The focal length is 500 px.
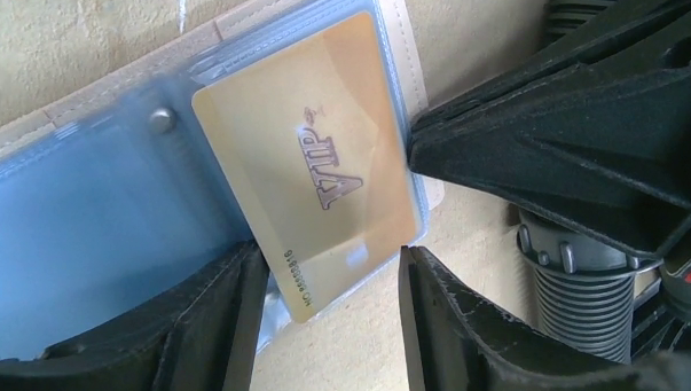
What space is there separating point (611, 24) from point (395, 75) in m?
0.065

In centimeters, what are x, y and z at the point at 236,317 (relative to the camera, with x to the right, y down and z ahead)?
(-2.4, 2.7, 11.2)

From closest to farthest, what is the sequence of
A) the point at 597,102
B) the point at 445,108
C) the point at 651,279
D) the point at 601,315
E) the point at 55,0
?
the point at 55,0, the point at 597,102, the point at 445,108, the point at 601,315, the point at 651,279

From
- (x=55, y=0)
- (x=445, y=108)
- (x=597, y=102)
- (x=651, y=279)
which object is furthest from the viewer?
(x=651, y=279)

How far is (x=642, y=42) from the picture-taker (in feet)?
0.394

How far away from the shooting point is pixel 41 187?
0.117 metres

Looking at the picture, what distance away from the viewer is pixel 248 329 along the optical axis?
126mm

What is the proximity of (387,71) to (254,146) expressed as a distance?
47 mm

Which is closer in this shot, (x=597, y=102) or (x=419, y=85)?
(x=597, y=102)

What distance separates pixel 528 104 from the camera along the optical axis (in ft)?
0.449

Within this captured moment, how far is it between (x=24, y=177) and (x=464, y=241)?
175 mm

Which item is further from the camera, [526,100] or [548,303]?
[548,303]

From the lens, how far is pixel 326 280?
6.46 inches

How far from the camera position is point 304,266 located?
15.6 cm

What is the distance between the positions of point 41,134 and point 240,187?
0.047 meters

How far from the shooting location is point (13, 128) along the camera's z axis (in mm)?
111

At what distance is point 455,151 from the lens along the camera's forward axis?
6.13 inches

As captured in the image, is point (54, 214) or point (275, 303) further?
point (275, 303)

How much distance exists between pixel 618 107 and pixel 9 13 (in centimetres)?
14.8

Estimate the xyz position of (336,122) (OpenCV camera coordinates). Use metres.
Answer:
(-0.003, -0.021, 0.143)

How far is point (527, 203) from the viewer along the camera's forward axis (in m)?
0.157

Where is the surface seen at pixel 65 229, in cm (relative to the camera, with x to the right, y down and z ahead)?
(-6.9, 0.8, 12.3)

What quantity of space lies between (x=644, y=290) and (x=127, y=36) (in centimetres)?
42.2
